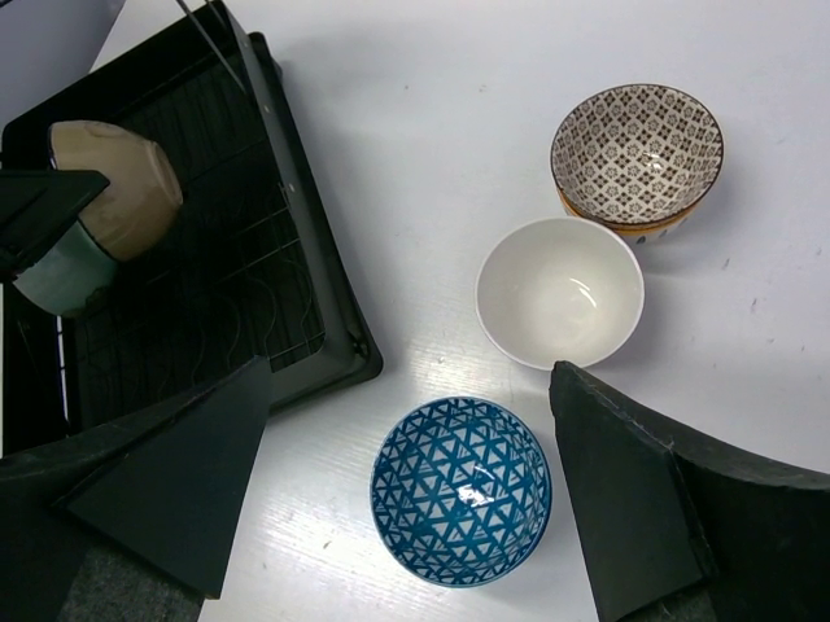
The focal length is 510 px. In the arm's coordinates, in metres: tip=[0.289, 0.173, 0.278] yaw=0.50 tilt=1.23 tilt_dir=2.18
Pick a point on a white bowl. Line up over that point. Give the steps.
White bowl: at (560, 292)
Spot straight below the gripper: (514, 438)
Error right in the picture ≈ 0.036 m
Error up in the picture ≈ 0.117 m
Picture right, in the arm's axes = (cos(yaw), sin(yaw)) = (cos(0.50), sin(0.50)) = (0.878, 0.479)
Picture up, in the arm's axes = (-sin(yaw), cos(yaw)) = (-0.479, 0.878)
Move = error right · picture right + error up · picture up = 0.036 · (0.878, 0.479) + 0.117 · (-0.479, 0.878) = (-0.024, 0.120) m
Goal = tip + move = (0.289, 0.173) + (-0.024, 0.120) = (0.265, 0.293) m
Distance to move = √((-0.024)² + 0.120²) = 0.122 m
Already lined up (within 0.02 m)? 0.122 ≥ 0.02, so no
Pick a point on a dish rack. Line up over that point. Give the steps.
Dish rack: at (247, 281)
Spot straight below the gripper: (514, 438)
Error right in the picture ≈ -0.247 m
Error up in the picture ≈ 0.152 m
Picture right, in the arm's axes = (cos(yaw), sin(yaw)) = (cos(0.50), sin(0.50)) = (0.878, 0.479)
Picture up, in the arm's axes = (-sin(yaw), cos(yaw)) = (-0.479, 0.878)
Move = error right · picture right + error up · picture up = -0.247 · (0.878, 0.479) + 0.152 · (-0.479, 0.878) = (-0.290, 0.015) m
Goal = tip + move = (0.289, 0.173) + (-0.290, 0.015) = (-0.001, 0.188) m
Distance to move = √((-0.290)² + 0.015²) = 0.290 m
Already lined up (within 0.02 m)? 0.290 ≥ 0.02, so no
